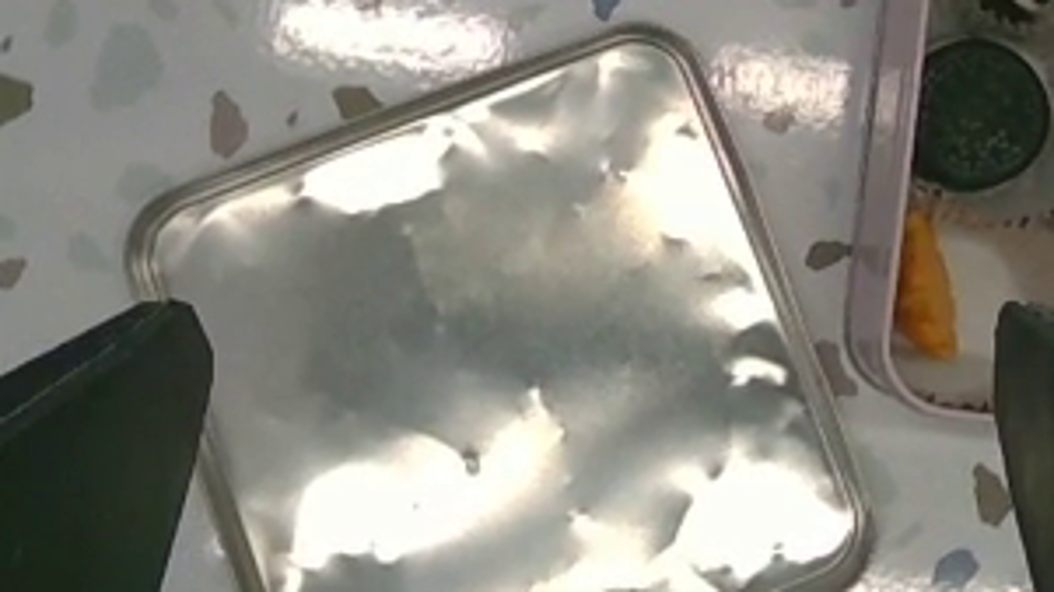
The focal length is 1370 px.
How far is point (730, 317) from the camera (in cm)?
42.4
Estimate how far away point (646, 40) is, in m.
0.431
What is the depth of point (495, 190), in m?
0.425
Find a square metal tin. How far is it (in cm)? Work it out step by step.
Location: (527, 457)
Endpoints: (214, 506), (790, 297)
Size in pixels = √((790 − 214)² + (506 − 297)²) = 613 px
Physical size ≈ 18.6 cm
Depth = focal length × physical size ÷ size in pixels = 1370 × 18.6 ÷ 613 = 41.6 cm
